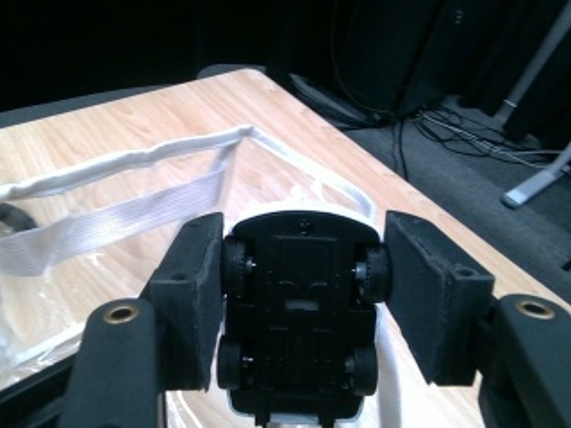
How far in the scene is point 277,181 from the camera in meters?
0.486

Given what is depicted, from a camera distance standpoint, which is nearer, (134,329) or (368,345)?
(134,329)

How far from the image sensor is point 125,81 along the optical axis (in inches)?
51.85

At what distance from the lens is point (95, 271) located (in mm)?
360

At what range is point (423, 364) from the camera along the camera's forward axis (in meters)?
0.080

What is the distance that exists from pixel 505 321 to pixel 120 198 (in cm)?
42.1

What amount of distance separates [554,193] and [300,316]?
191.7cm

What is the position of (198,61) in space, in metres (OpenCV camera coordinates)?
(-0.337, -0.594, 1.495)

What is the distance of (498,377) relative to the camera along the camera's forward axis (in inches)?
2.64

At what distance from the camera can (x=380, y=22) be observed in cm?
144.9

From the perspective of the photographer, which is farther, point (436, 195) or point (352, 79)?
point (352, 79)

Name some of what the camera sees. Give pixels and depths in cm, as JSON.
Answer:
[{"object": "toy car", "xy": [300, 304], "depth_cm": 9.9}]

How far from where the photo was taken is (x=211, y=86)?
602 millimetres

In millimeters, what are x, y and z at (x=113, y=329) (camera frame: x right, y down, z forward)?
(-28, 18, 61)

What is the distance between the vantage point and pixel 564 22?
167.1 cm

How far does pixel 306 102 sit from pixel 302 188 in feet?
4.401

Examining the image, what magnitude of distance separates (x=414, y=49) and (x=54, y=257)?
1.539 m

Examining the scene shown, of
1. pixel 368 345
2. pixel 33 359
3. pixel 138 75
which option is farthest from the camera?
pixel 138 75
